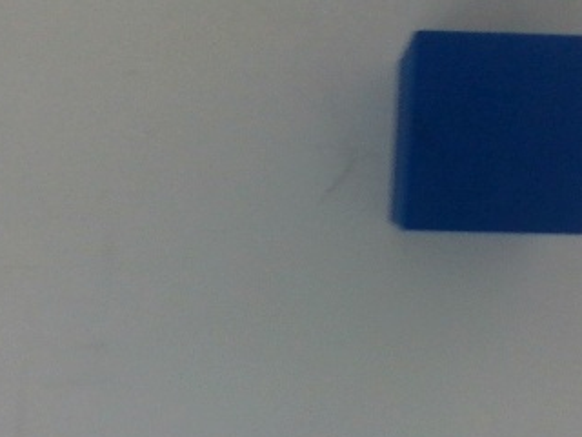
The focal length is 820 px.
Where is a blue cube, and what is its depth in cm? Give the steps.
Pixel: (499, 102)
Edges: (496, 231), (503, 34)
Apparent span = √((503 - 496)² + (231 - 34)²) = 197 px
True span ≈ 5.0 cm
Distance = focal length × true span / apparent span = 820 × 5.0 / 197 = 20.8 cm
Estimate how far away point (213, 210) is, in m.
0.270
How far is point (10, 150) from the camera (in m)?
0.268
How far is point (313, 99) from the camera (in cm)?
26.4
